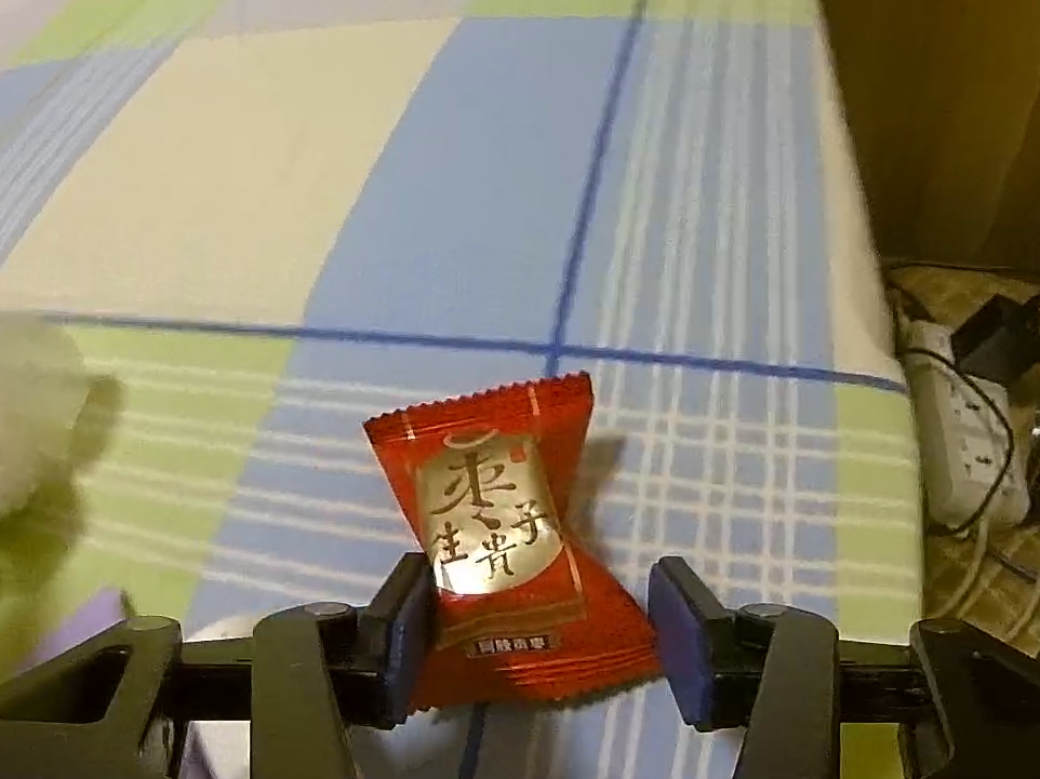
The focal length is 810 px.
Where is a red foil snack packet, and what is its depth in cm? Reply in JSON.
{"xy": [535, 621], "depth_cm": 13.2}
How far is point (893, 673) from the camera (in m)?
0.084
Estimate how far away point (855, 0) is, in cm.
53.9
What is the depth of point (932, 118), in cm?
61.3
